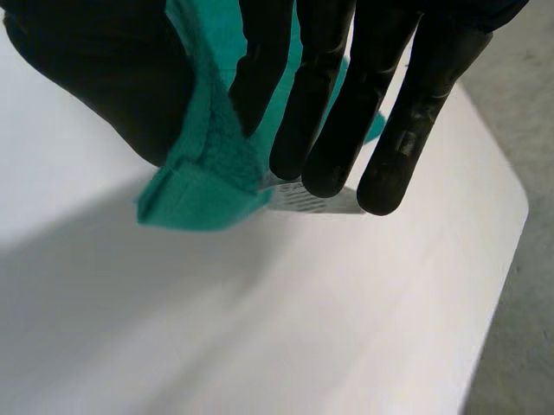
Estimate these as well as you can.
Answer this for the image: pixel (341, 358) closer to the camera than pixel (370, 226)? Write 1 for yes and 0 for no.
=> 1
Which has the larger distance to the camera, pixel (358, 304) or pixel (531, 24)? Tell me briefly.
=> It's pixel (531, 24).
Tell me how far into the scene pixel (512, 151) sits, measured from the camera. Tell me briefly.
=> Approximately 629 millimeters.
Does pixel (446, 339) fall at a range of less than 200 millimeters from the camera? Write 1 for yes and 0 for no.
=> 0
